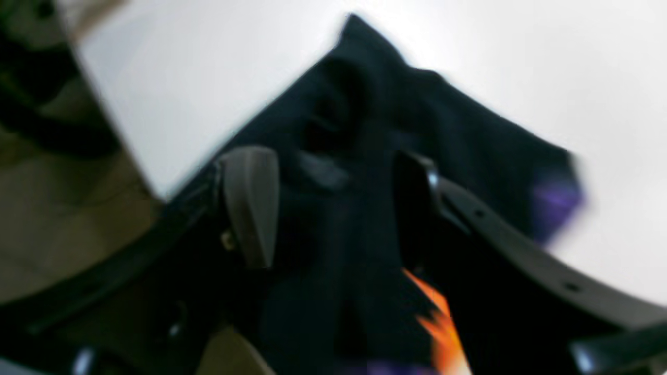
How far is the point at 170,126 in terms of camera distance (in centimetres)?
21.6

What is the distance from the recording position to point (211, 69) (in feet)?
0.734

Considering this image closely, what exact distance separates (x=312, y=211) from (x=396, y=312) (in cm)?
8.9

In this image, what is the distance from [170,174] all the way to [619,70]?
37.4 centimetres

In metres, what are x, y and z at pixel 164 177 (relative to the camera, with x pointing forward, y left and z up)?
(0.211, 0.126, 0.007)

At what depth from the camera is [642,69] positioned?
23.8 cm

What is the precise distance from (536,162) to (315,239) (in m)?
0.185

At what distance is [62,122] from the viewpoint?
2.817ft

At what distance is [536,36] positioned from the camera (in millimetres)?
238

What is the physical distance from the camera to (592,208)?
221 mm

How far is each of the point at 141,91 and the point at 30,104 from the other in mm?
962

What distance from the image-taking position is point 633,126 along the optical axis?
0.756ft

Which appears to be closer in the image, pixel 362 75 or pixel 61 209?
pixel 362 75

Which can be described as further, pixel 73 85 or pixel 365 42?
pixel 73 85

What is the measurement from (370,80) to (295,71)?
60 mm

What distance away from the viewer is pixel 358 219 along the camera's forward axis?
18.9cm

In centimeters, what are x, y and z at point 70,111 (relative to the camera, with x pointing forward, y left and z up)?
(90.2, 84.4, 24.6)

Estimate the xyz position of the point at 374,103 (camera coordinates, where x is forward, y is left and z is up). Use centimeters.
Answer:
(22.2, -3.1, 6.5)

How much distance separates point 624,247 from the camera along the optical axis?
0.219 m

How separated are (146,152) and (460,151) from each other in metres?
0.238

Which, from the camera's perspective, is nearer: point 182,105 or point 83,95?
point 182,105
